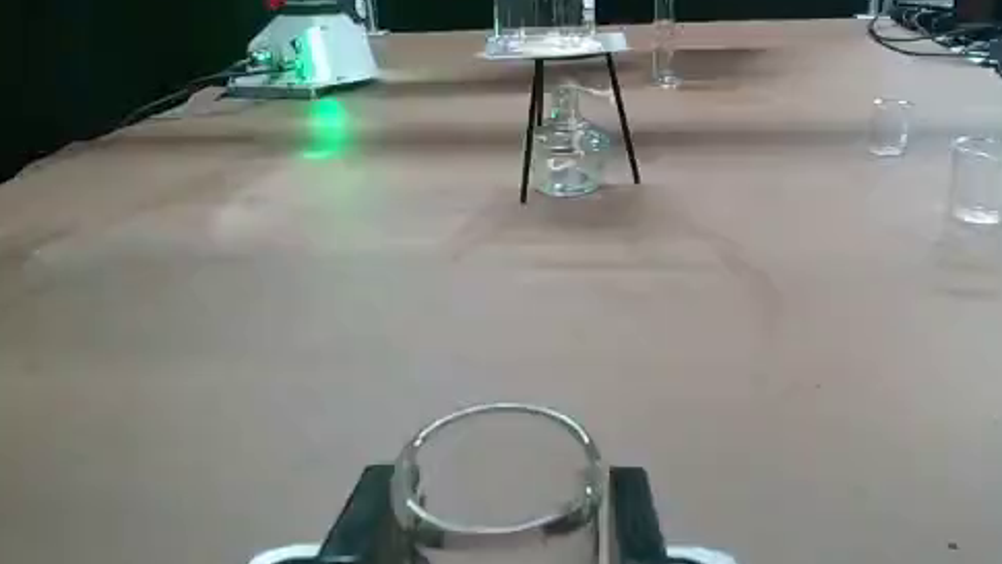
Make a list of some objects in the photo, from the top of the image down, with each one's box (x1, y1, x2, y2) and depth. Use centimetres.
- clear glass flask: [531, 81, 609, 196]; 71.0 cm
- small clear glass cup: [868, 97, 913, 157]; 80.0 cm

